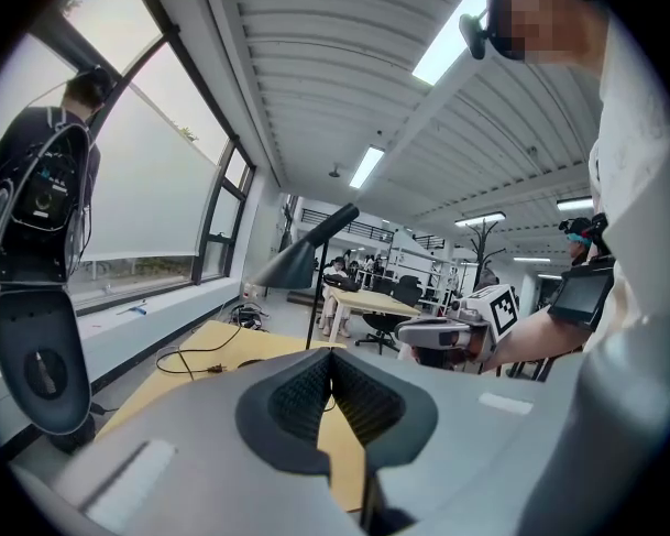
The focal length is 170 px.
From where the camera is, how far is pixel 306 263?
37.2cm

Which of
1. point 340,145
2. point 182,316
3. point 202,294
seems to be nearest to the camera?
point 182,316

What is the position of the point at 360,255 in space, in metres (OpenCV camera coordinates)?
(0.744, -0.356, 4.847)

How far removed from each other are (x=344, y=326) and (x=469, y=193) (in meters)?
3.293

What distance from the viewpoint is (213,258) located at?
7.895ft

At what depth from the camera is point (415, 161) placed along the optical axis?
2.186 meters

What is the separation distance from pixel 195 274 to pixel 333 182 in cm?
327.9

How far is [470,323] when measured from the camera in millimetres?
191

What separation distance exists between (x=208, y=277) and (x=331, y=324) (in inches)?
82.17

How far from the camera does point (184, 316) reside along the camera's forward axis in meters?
1.335

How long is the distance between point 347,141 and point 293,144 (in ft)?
3.128

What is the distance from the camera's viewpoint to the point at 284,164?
3.108 meters

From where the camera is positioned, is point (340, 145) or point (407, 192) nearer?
point (340, 145)

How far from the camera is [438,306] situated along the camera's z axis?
4335mm

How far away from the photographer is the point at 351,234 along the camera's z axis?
4.698 meters

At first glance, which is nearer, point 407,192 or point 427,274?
point 407,192

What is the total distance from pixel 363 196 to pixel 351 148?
179.8 centimetres

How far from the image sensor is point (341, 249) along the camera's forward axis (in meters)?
4.907

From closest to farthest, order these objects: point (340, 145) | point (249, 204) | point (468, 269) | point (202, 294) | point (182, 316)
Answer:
point (182, 316), point (202, 294), point (340, 145), point (249, 204), point (468, 269)

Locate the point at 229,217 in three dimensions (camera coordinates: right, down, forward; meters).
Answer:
(-1.787, -0.862, 2.457)

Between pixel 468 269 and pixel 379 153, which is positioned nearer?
pixel 379 153

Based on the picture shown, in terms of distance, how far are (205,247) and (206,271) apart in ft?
1.920

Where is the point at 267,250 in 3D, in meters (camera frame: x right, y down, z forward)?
(-1.202, -0.316, 2.835)
